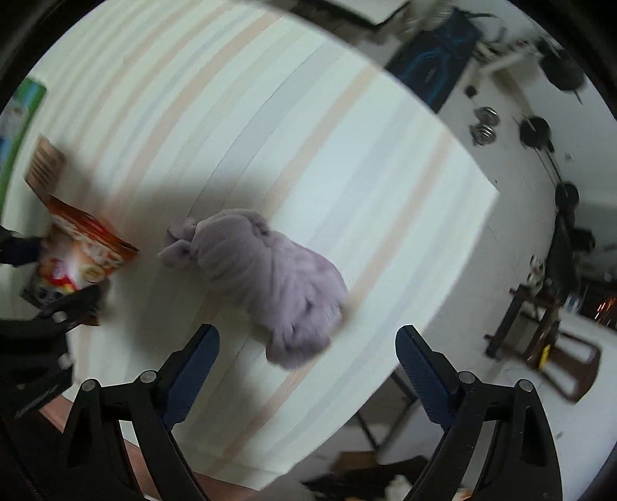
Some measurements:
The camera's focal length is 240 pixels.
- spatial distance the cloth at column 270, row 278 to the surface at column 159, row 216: 90 millimeters
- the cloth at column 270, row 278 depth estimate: 114 millimeters
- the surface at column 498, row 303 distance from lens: 1133 millimeters
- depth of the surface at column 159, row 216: 132 millimeters
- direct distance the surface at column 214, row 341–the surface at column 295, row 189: 100 millimeters
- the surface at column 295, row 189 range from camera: 144 millimeters
